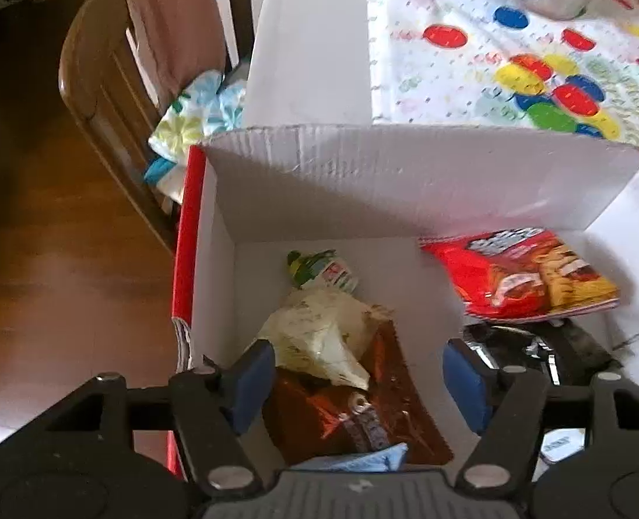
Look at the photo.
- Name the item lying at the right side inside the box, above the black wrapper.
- a red snack bag
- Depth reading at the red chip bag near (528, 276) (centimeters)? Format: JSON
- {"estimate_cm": 21.5}
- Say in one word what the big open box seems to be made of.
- cardboard
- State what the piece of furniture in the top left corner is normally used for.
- sitting on
